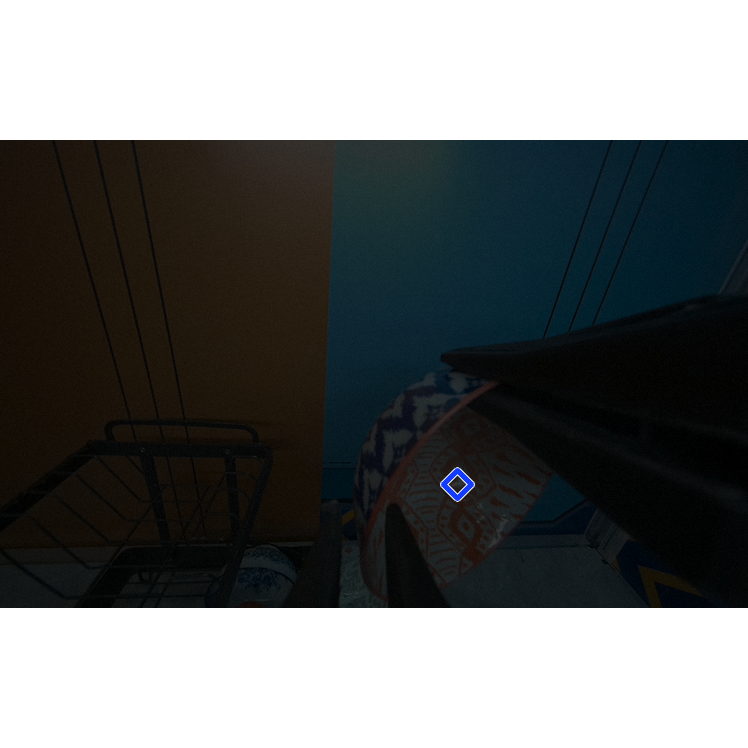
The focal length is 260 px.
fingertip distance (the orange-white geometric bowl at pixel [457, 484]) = 8.5 cm.
